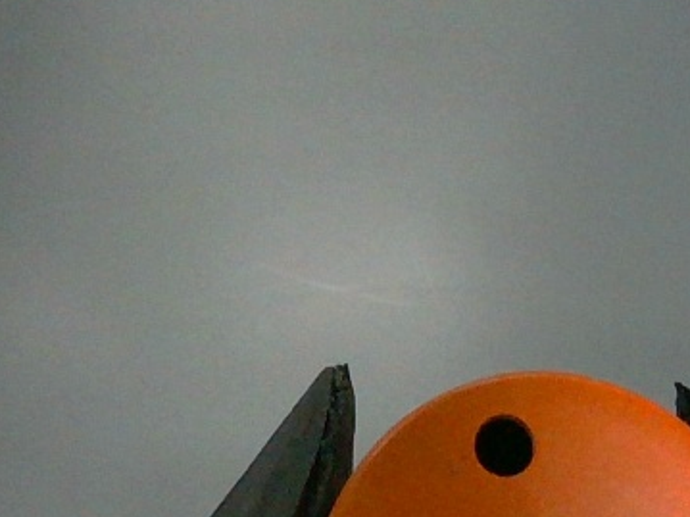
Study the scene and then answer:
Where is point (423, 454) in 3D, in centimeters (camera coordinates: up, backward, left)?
(-2.0, -7.8, -0.8)

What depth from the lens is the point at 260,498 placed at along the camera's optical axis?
0.236ft

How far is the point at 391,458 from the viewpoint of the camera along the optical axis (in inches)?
3.08

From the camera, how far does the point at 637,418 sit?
7.7 cm

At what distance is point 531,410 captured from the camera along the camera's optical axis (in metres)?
0.08

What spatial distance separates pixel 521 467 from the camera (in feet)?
0.25

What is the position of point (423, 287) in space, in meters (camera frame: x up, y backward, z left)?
(-0.043, -1.156, -0.119)

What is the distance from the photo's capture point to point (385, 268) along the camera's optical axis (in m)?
1.17

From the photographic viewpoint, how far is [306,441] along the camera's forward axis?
0.268 feet

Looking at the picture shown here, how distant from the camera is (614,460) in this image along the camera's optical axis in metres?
0.07

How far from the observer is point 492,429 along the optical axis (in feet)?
0.26
